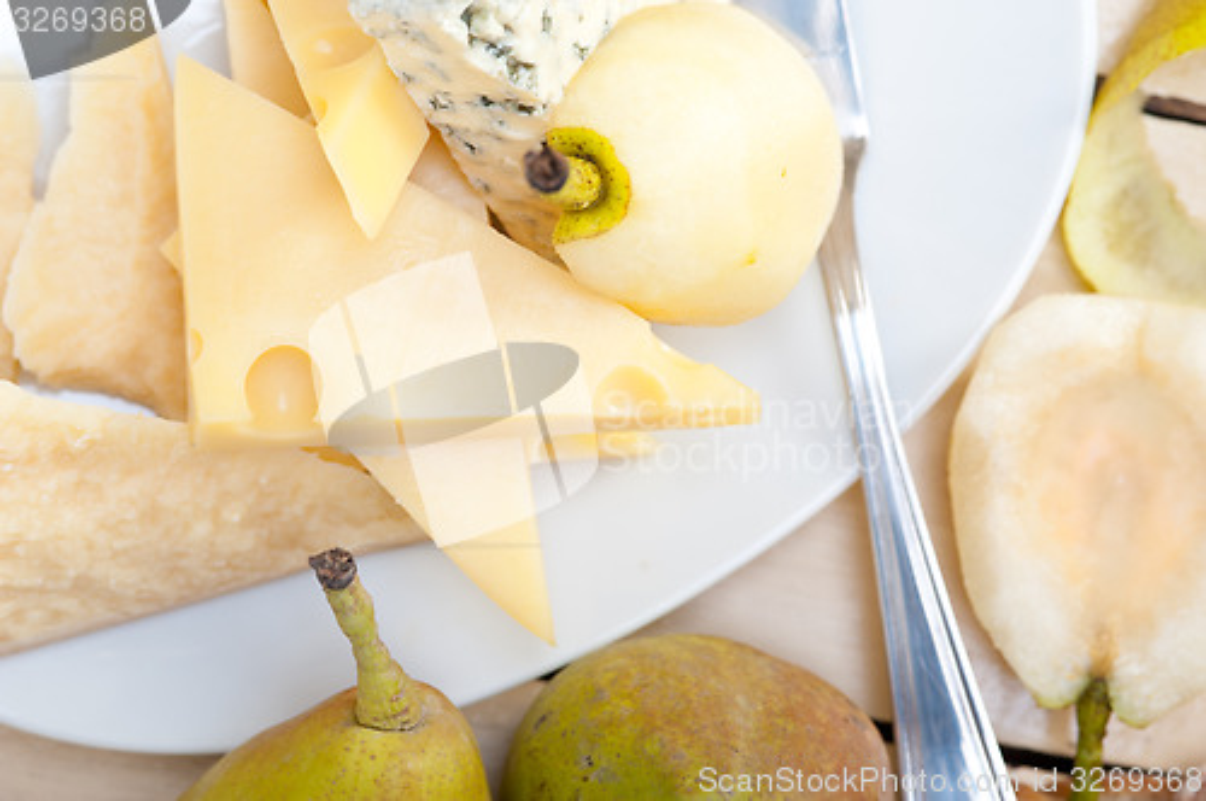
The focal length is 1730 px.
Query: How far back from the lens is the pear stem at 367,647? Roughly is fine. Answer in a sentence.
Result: The photo places the pear stem at 367,647 at a depth of 11 inches.
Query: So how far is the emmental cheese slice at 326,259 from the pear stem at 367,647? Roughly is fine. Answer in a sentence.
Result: The actual distance between the emmental cheese slice at 326,259 and the pear stem at 367,647 is close to 3 inches.
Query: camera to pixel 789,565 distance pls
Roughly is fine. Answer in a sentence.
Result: From the look of it, pixel 789,565 is 14 inches from the camera.
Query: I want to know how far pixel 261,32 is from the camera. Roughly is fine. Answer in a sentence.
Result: The estimated depth of pixel 261,32 from the camera is 13 inches.
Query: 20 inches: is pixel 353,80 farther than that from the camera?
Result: nope
